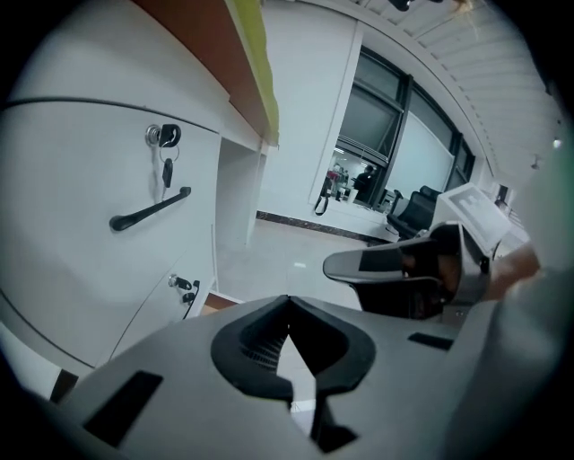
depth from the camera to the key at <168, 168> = 0.3 feet
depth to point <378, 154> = 4.5 feet
